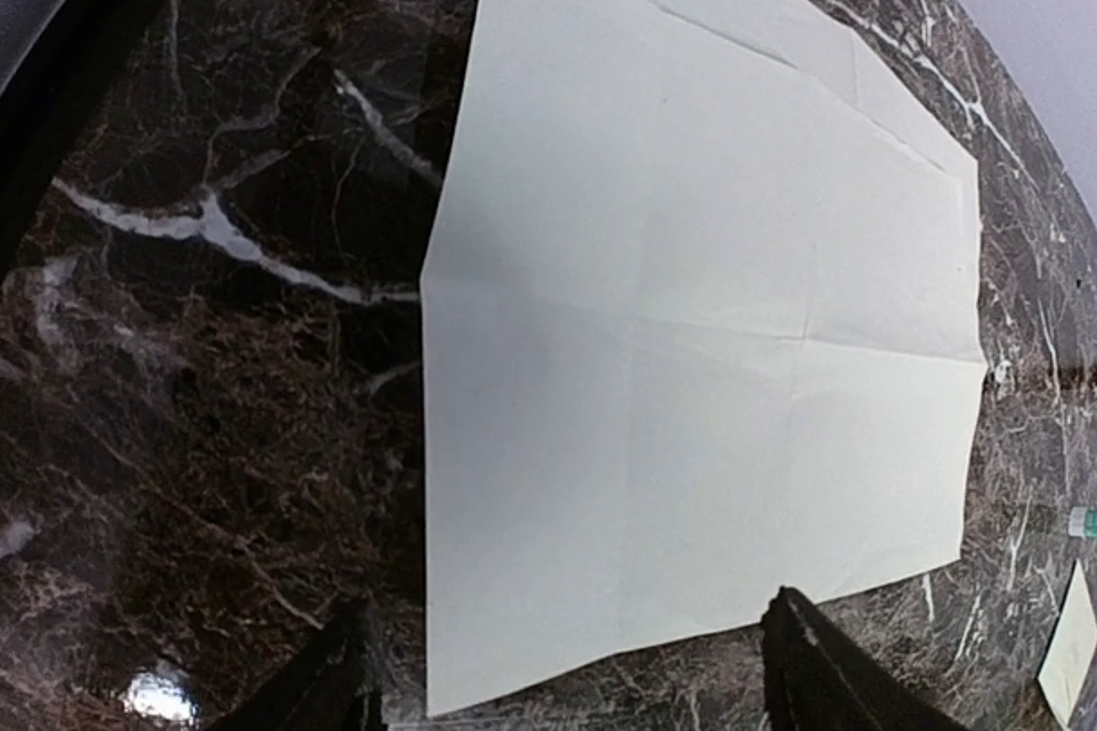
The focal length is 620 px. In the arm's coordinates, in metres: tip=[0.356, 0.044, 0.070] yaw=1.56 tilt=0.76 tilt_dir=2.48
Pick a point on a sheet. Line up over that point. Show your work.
Sheet: at (704, 369)
Spot straight below the gripper: (464, 560)
Offset right in the picture: about 0.074 m
Offset up in the picture: about 0.047 m
Picture right, in the arm's axes = (cos(yaw), sin(yaw)) = (cos(1.56), sin(1.56)) = (0.011, 1.000)
Picture up, in the arm's axes = (-sin(yaw), cos(yaw)) = (-1.000, 0.011)
Move = offset right * picture right + offset up * picture up = 0.074 * (0.011, 1.000) + 0.047 * (-1.000, 0.011) = (-0.046, 0.075) m
Goal = tip + move = (0.356, 0.044) + (-0.046, 0.075) = (0.310, 0.119) m
Distance to move = sqrt((-0.046)^2 + 0.075^2) = 0.088 m
Lined up to begin with (within 0.02 m)? 0.088 >= 0.02, so no
